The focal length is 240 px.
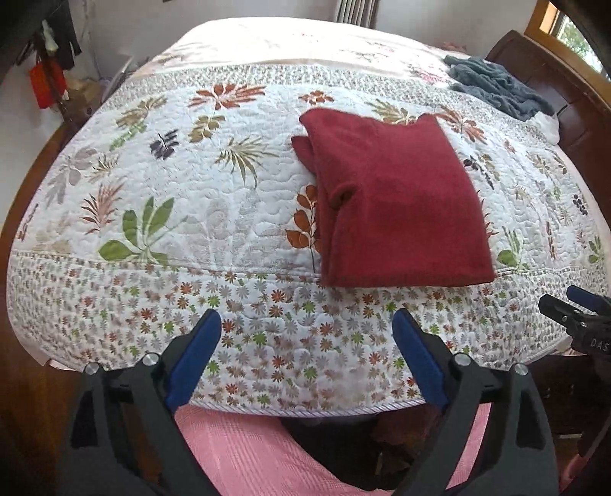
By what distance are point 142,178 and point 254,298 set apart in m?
0.245

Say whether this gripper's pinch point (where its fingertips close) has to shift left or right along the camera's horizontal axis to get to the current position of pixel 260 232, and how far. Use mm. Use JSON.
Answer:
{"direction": "left", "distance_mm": 51}

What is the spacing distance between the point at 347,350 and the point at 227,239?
17.3 cm

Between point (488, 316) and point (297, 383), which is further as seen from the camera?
point (488, 316)

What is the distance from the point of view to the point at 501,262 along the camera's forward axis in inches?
10.76

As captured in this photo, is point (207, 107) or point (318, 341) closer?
point (318, 341)

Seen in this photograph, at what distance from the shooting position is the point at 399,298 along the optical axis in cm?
24.9

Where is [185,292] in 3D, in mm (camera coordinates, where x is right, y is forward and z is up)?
(-125, 216, -43)

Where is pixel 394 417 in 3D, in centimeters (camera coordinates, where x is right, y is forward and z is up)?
(19.0, 39.0, -36.4)

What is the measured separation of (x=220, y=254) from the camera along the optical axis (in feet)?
0.784

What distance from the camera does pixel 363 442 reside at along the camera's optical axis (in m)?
0.421

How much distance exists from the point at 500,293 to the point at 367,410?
0.813 feet

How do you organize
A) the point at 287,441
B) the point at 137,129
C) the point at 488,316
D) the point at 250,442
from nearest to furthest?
1. the point at 250,442
2. the point at 287,441
3. the point at 488,316
4. the point at 137,129

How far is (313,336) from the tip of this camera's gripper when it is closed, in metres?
0.098

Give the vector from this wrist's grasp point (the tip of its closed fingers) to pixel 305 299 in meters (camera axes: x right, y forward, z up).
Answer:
(-0.001, 0.101, -0.014)

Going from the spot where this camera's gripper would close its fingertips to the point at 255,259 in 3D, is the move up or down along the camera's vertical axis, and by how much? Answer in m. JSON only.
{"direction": "up", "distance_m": 0.025}

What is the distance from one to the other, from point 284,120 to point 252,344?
1.139 ft

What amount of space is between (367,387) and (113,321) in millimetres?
284

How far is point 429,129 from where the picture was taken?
317mm

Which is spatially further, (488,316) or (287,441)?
(488,316)

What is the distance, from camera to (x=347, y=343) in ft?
0.713

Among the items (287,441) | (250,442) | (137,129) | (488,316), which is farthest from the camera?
(137,129)

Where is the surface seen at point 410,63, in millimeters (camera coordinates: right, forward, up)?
(420, 658, 764)

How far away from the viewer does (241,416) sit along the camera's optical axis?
20.3 cm

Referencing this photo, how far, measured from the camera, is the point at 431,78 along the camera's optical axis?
603 mm

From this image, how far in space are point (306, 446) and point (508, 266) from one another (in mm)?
559

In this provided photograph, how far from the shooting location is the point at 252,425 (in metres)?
0.201
